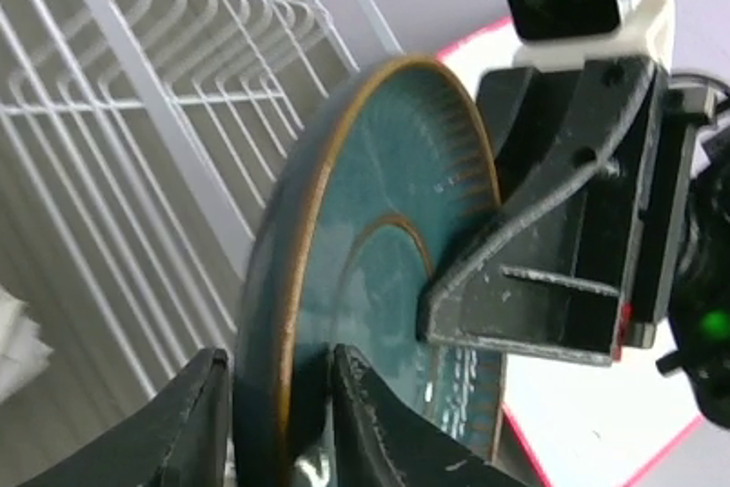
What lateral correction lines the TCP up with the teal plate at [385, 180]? 25 millimeters to the right
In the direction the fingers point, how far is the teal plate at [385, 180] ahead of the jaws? 42 millimeters
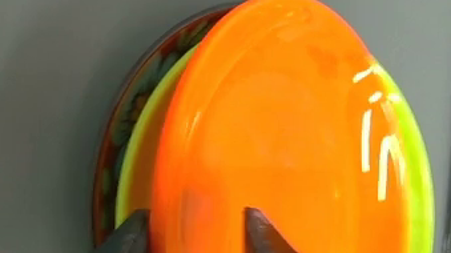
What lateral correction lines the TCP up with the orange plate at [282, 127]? 30 millimeters to the right
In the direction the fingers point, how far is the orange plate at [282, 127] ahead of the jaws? 45 millimeters
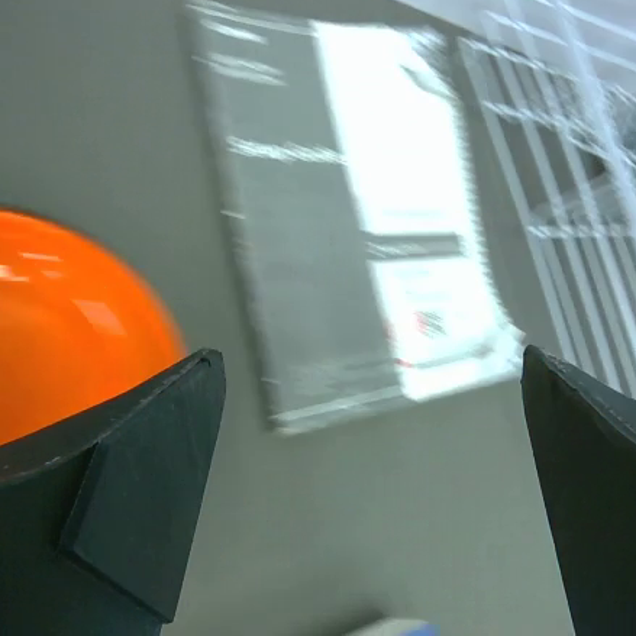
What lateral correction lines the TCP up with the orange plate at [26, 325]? 139 millimeters to the left
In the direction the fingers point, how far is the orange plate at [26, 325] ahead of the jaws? 52 millimeters
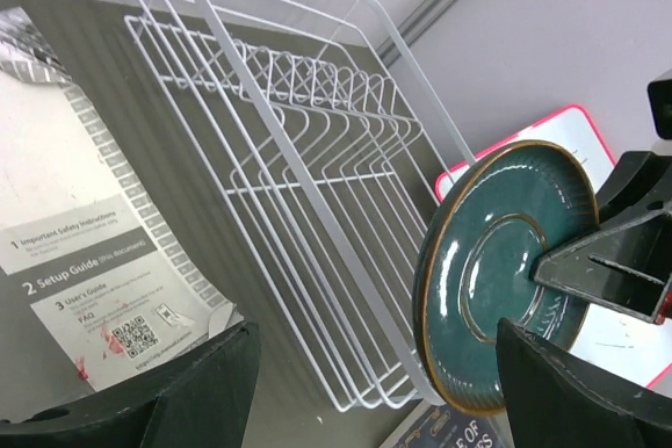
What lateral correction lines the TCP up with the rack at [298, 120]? 87 millimeters to the left
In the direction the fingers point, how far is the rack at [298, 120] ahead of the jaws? 370 millimeters
